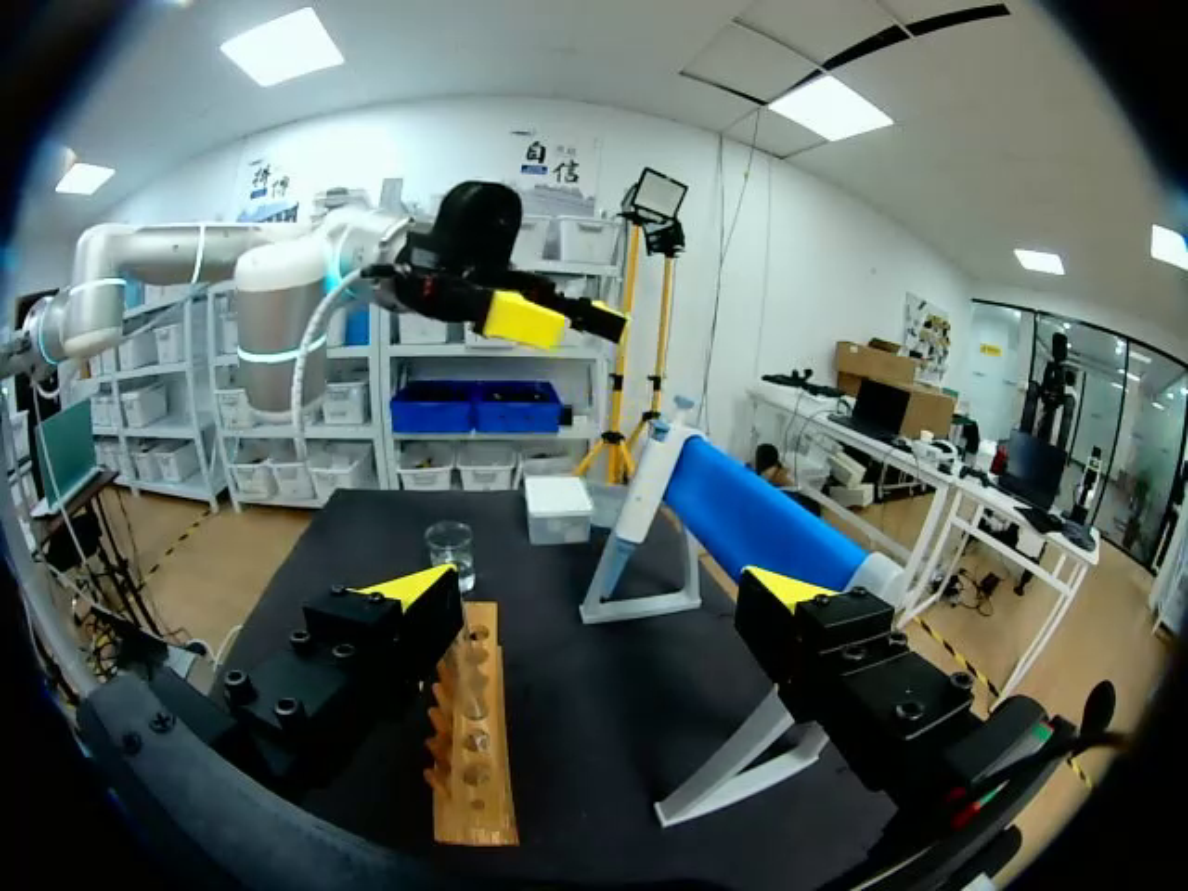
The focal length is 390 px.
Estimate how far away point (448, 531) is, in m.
0.50
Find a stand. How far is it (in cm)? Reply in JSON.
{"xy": [761, 522], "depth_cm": 23.7}
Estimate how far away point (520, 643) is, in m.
0.41
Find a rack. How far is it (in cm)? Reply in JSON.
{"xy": [474, 734], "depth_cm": 21.6}
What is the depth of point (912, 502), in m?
2.57
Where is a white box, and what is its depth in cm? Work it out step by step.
Location: (559, 507)
Edges: (528, 510), (593, 510)
Apparent size = 593 − 528 = 65 px
Real size ≈ 10.5 cm
Depth = focal length × real size / apparent size = 390 × 10.5 / 65 = 63.0 cm
